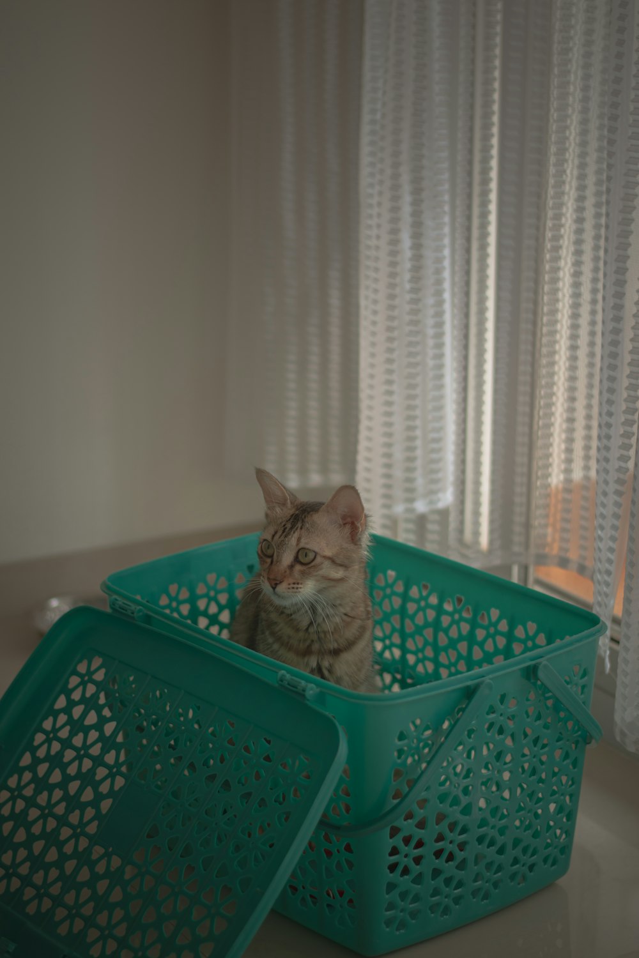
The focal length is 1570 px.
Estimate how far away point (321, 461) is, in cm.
175.9
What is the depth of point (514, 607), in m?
1.332
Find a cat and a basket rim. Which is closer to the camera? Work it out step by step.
Cat: at (312, 586), depth: about 125.9 cm
Basket rim: at (349, 693), depth: about 111.0 cm
Depths: 111.0 < 125.9
Closer: basket rim
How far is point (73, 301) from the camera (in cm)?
176.2
